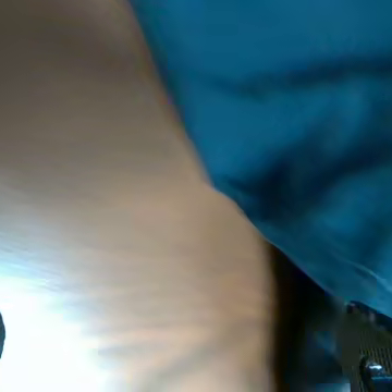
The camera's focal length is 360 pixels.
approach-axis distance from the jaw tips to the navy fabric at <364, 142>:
172 mm
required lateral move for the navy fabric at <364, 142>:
right
